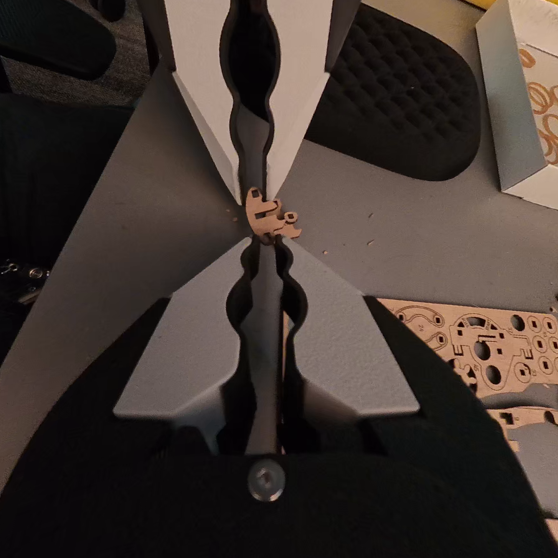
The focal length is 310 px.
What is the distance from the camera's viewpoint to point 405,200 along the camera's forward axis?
7.96 inches

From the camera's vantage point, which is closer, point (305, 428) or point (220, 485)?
point (220, 485)

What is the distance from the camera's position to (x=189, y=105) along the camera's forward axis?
13.1 centimetres

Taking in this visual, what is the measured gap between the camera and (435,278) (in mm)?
191

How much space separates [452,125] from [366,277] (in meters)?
0.129

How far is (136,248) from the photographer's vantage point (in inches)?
5.89

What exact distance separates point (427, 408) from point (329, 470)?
0.089ft

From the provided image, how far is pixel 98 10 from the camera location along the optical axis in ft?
3.216

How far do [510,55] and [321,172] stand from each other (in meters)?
0.189

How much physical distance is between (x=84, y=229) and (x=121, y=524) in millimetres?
135

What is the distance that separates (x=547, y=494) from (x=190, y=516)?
0.689ft

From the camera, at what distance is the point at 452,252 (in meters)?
0.200

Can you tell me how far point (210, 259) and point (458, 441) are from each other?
0.126 m

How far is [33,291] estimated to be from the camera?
0.272 metres

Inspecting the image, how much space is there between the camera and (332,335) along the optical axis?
0.273 ft

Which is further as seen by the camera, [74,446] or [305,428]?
[305,428]

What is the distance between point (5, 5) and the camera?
28.1 centimetres

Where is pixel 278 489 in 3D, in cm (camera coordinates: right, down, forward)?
(0.0, 3.4, 5.2)

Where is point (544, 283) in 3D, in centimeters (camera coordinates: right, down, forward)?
(17.8, 0.2, 21.3)

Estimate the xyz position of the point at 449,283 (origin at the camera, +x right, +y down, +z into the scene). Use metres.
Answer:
(0.105, 0.002, 0.193)
